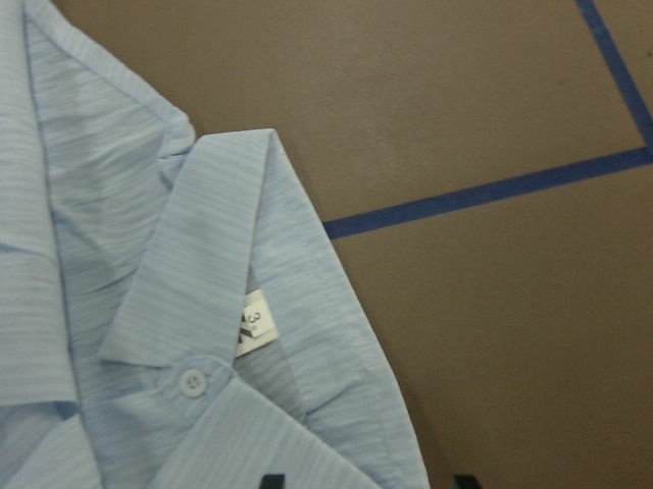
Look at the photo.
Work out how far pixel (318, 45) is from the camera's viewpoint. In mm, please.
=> about 269 millimetres
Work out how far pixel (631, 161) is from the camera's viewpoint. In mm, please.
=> about 245 millimetres
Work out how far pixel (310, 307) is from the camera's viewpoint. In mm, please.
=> about 223 millimetres
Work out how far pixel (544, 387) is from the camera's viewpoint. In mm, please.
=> about 214 millimetres
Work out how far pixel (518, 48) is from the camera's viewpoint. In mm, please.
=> about 266 millimetres
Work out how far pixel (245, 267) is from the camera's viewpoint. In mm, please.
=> about 228 millimetres
